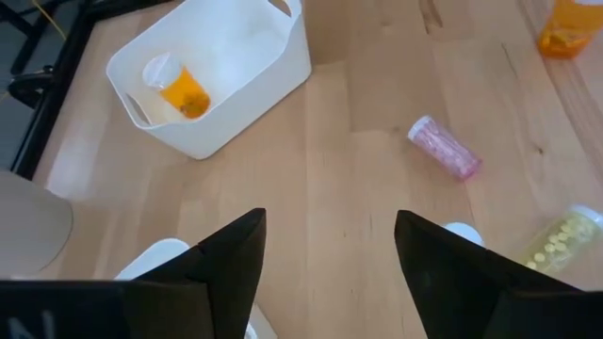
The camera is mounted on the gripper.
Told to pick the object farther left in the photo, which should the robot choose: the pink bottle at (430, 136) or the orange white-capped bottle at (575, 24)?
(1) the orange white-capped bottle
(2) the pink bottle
2
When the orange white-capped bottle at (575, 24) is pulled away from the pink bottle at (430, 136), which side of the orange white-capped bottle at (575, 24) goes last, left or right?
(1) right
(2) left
2
